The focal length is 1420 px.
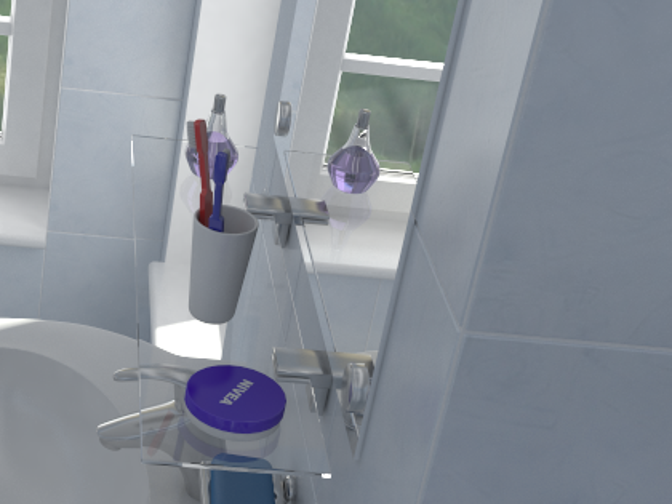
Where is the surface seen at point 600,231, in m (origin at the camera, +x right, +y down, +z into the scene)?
(0.16, -0.01, 0.87)

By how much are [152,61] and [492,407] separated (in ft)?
6.72

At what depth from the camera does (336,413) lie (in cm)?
121

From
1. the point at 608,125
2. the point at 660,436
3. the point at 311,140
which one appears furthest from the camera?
the point at 311,140

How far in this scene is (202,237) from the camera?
124 cm

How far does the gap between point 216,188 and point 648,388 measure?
1.40 ft

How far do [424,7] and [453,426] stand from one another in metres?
0.31

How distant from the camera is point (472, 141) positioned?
35.6 inches

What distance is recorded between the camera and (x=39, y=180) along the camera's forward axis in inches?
125

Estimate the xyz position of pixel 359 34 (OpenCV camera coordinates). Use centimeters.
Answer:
(2, -19, 124)

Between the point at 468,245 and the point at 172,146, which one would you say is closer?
the point at 468,245

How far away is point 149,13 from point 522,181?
81.3 inches

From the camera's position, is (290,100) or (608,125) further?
(290,100)

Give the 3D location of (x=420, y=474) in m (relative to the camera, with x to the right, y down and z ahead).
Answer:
(0.05, 0.15, 0.95)

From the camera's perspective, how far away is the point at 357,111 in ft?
4.00

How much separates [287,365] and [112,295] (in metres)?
1.92

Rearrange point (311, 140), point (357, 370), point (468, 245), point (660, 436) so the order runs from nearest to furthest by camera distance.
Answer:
1. point (468, 245)
2. point (660, 436)
3. point (357, 370)
4. point (311, 140)

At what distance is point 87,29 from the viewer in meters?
2.81

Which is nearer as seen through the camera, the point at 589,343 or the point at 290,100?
the point at 589,343

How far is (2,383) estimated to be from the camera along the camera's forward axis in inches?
66.5

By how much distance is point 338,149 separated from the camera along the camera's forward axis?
1283 millimetres

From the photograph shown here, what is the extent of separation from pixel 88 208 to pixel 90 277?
0.56 ft

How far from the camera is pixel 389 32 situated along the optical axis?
113 centimetres
